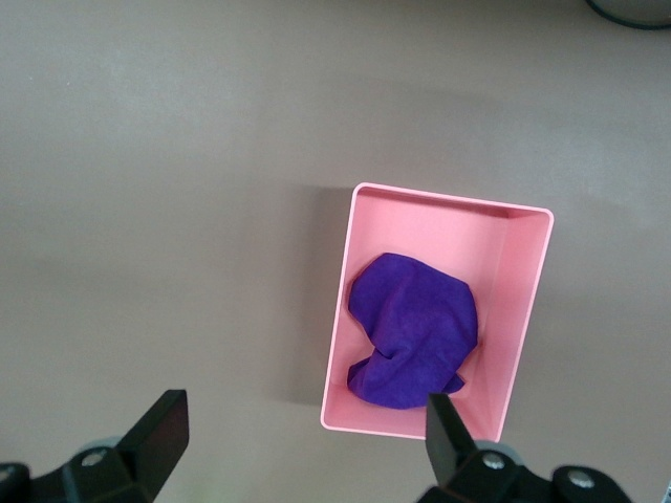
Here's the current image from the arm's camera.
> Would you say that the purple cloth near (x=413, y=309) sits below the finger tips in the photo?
No.
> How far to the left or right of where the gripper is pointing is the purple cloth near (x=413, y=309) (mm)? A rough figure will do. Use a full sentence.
The side offset from the fingertips to the purple cloth works out to 121 mm right.
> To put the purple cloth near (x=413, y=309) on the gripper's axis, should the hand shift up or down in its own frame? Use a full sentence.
To aim directly at the purple cloth near (x=413, y=309), the end effector must shift, in its own frame, down.
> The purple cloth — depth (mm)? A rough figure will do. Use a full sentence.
From the lens, the purple cloth is about 574 mm away.
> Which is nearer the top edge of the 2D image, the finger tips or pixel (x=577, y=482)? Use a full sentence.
The finger tips are closer to the top edge than pixel (x=577, y=482).
